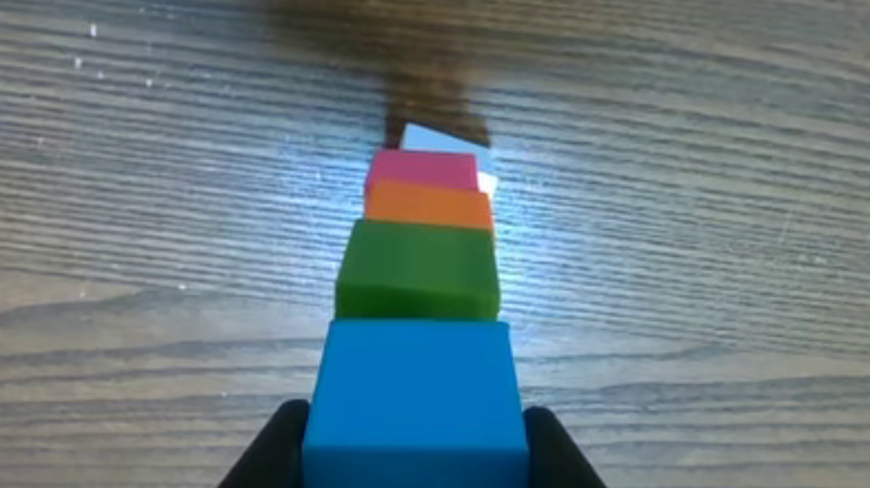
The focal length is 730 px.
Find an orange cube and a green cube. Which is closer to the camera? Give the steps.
Orange cube: at (402, 202), depth ≈ 14.5 cm
Green cube: at (418, 269), depth ≈ 12.2 cm
Compare the depths: 12.2 < 14.5
Closer to the camera: green cube
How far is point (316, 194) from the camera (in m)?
0.217
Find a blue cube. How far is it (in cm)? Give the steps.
Position in the image: (418, 444)
Endpoints: (305, 460), (527, 460)
Size in the image = 527 - 305 = 222 px
Real size ≈ 2.5 cm
Distance from the camera = focal length * real size / size in the image = 730 * 2.5 / 222 = 8.2 cm
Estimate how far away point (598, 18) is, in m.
0.197
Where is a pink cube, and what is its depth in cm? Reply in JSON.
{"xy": [438, 169], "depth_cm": 16.9}
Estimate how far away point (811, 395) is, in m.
0.237
